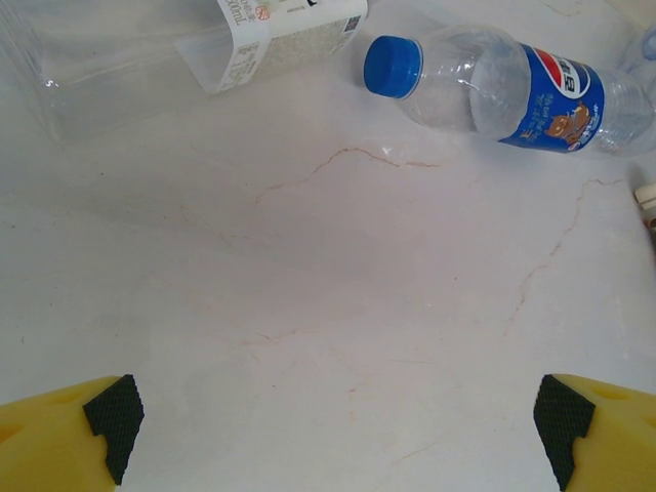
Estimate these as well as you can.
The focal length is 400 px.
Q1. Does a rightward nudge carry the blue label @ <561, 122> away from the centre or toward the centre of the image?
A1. Away from the centre

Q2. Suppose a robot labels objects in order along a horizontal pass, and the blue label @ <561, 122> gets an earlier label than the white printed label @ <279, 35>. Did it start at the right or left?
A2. Right

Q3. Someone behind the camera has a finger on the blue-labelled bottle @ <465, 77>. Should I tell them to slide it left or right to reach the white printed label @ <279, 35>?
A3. Left

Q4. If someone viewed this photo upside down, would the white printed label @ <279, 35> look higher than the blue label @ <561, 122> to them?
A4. No

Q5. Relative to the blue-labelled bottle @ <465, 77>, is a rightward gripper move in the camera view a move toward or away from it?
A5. Toward

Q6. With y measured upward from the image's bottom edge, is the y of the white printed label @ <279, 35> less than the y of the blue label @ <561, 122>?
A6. No

